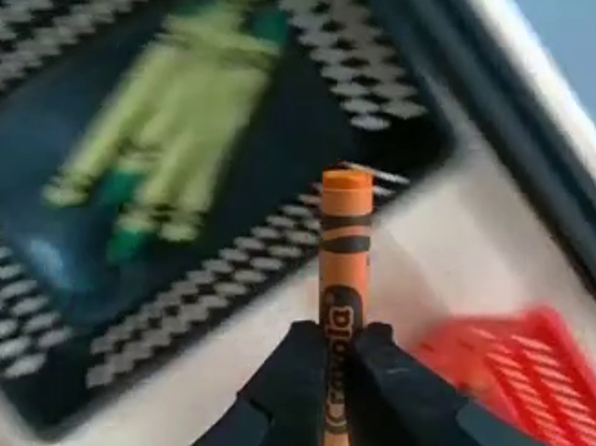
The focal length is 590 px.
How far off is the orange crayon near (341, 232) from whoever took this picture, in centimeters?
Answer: Around 9.5 cm.
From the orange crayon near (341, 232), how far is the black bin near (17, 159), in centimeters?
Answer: About 15.1 cm apart.
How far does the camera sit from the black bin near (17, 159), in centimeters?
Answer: It's about 20.2 cm away.
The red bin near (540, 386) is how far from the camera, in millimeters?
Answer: The red bin near (540, 386) sits about 225 mm away.
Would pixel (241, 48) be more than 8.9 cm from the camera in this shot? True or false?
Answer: true
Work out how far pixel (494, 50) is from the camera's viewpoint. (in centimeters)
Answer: Close to 22.1 cm.
